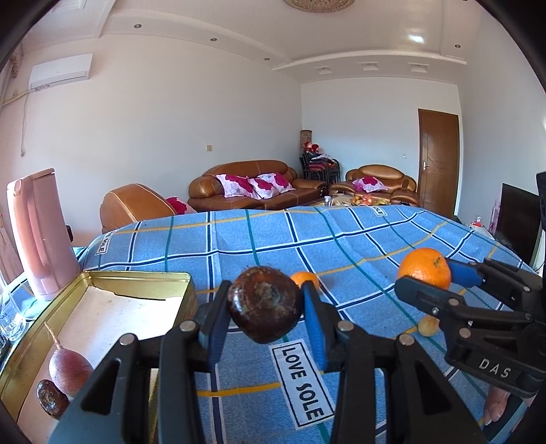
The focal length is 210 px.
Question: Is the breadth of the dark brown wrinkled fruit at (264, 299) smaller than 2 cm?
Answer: no

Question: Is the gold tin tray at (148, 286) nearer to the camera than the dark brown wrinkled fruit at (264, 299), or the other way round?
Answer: dark brown wrinkled fruit

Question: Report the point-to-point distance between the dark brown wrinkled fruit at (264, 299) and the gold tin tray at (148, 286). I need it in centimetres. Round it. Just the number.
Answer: 21

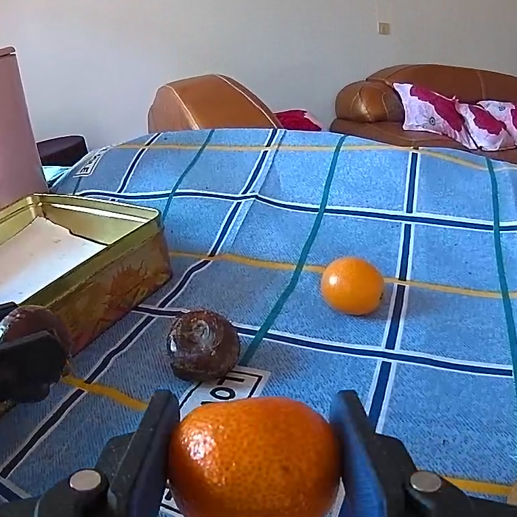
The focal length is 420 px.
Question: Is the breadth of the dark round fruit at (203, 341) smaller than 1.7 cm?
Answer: no

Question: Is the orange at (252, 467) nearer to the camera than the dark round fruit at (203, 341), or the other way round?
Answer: orange

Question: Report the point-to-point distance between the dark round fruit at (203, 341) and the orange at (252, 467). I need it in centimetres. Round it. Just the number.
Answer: 13

